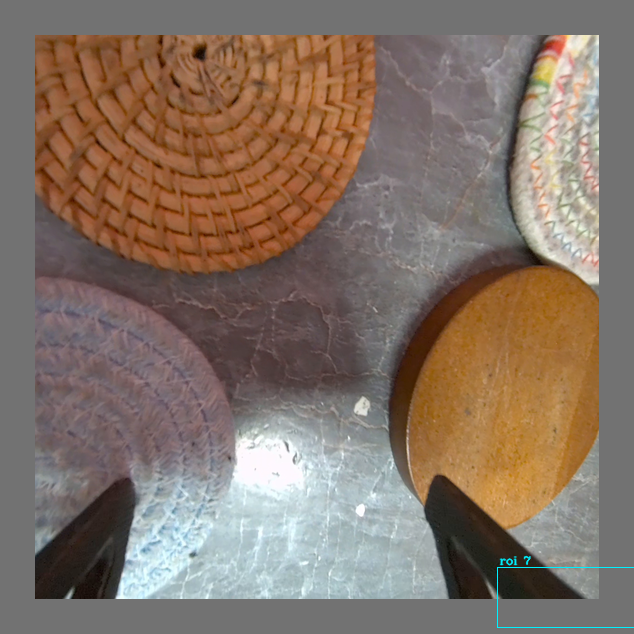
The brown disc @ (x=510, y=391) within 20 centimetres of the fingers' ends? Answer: Yes
